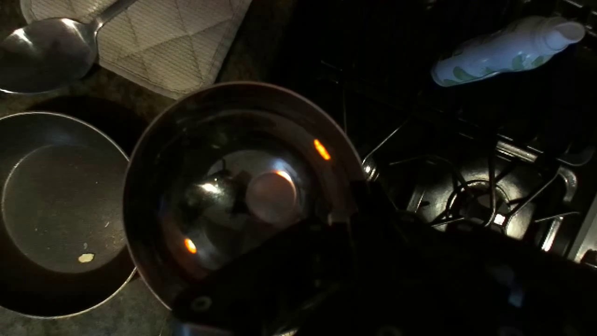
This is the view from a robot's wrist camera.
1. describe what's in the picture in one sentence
A dim overhead view of a shiny metal bowl or pan next to a dark pan, with a metal spoon and a quilted cloth above them and a white bottle lying on a gas stove to the right.
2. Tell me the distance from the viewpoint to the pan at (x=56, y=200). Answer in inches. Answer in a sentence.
The pan at (x=56, y=200) sits about 14.9 in away.
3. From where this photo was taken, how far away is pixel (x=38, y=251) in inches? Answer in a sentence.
The depth is 15.0 in.
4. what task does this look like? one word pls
Cooking
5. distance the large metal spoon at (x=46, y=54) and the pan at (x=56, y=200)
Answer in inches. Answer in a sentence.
The distance is about 6.1 in.
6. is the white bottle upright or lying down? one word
Lying
